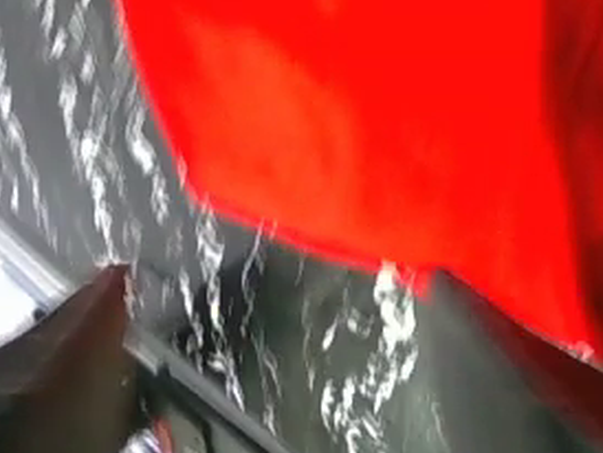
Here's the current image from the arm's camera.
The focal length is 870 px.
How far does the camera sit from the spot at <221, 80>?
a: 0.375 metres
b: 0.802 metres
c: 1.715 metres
a
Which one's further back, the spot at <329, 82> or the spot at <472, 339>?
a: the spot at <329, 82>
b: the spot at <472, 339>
a
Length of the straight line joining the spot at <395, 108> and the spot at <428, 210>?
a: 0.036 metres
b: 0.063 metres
a
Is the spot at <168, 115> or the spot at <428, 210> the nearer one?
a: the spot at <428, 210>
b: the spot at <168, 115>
a
